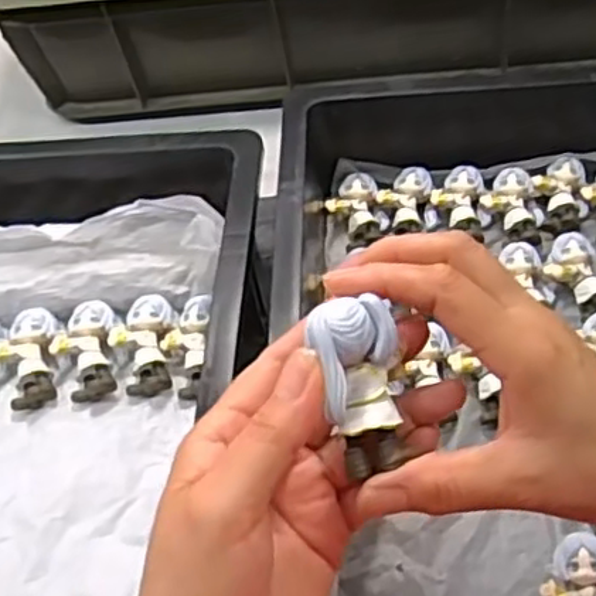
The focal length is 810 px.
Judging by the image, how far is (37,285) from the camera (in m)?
0.517

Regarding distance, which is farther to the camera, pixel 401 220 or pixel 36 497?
pixel 401 220

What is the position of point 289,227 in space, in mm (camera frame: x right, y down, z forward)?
(-4, -40, 455)

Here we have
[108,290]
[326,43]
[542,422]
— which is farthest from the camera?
[326,43]

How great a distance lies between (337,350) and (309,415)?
25 millimetres

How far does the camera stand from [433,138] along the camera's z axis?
22.44 inches

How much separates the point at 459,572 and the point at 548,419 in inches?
6.81

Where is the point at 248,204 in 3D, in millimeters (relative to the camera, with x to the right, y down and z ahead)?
(-27, -54, 470)

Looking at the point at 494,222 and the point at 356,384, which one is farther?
the point at 494,222

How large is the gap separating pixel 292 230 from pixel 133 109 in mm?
246

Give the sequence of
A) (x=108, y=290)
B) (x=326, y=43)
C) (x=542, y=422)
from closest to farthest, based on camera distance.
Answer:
(x=542, y=422) < (x=108, y=290) < (x=326, y=43)

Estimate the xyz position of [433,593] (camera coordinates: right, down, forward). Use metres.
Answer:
(0.068, 0.145, 0.403)

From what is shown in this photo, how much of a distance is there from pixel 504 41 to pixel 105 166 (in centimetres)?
30.6

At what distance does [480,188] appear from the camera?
20.87 inches

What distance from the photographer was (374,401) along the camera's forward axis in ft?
0.909

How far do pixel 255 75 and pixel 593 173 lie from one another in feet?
0.863

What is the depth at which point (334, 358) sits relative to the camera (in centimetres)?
27.0

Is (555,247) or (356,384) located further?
(555,247)

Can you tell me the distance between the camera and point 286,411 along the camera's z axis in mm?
257

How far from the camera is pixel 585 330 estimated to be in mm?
457

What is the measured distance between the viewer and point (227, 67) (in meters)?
0.614

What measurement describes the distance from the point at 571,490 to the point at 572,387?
35 mm

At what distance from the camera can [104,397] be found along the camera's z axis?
0.494 metres
